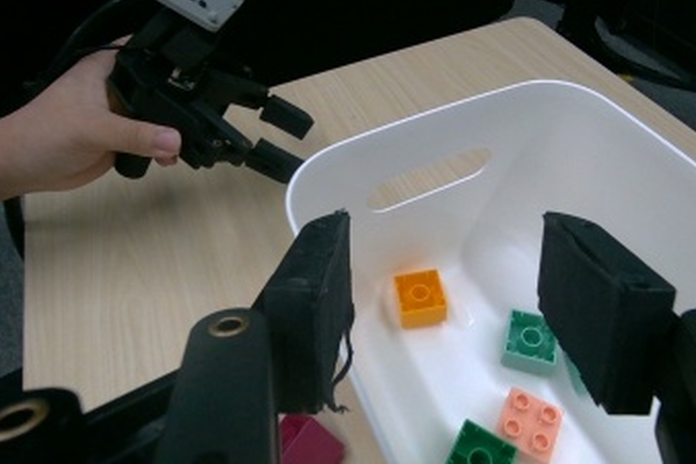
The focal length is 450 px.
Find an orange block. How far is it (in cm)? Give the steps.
Location: (419, 285)
Endpoints: (418, 273), (425, 324)
Apparent span = √((425 - 418)² + (324 - 273)²) = 51 px
True span ≈ 3.5 cm
Distance = focal length × true span / apparent span = 450 × 3.5 / 51 = 30.9 cm
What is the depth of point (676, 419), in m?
0.067
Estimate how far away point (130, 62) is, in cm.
27.8
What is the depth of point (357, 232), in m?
0.266
